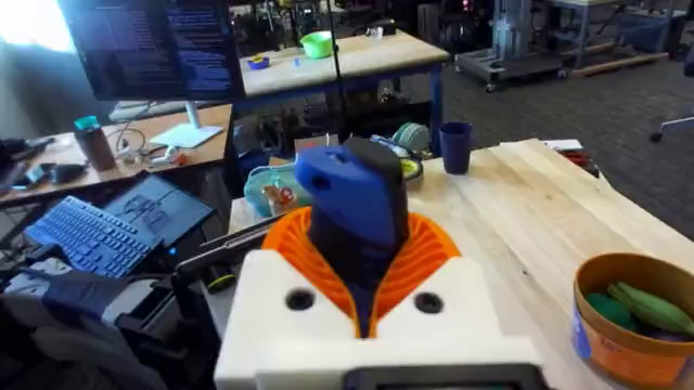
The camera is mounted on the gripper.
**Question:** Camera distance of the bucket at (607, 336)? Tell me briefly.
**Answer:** Estimated at 0.45 m.

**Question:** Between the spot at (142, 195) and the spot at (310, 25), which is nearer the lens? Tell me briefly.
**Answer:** Going with the spot at (142, 195).

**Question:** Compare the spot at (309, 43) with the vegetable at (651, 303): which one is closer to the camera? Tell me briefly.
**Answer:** Pretty sure it's the vegetable at (651, 303).

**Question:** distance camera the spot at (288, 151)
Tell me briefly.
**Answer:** About 2.72 m from the camera.

